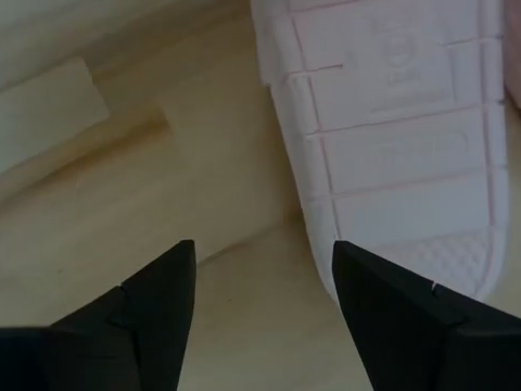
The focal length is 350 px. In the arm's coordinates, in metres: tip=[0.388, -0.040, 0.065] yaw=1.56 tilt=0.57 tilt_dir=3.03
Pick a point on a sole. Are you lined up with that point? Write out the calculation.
Sole: pixel (381, 66)
Going straight down, the gripper lands at: (242, 267)
Offset right in the image: about 0.048 m
Offset up in the image: about 0.074 m
Image right, in the arm's axes = (cos(yaw), sin(yaw)) = (cos(1.56), sin(1.56)) = (0.011, 1.000)
Image up, in the arm's axes = (-sin(yaw), cos(yaw)) = (-1.000, 0.011)
Move = offset right * image right + offset up * image up = 0.048 * (0.011, 1.000) + 0.074 * (-1.000, 0.011) = (-0.073, 0.049) m
Target = tip + move = (0.388, -0.040) + (-0.073, 0.049) = (0.315, 0.009) m
Length of the move = sqrt((-0.073)^2 + 0.049^2) = 0.088 m
Lined up (within 0.02 m)? 0.088 >= 0.02, so no
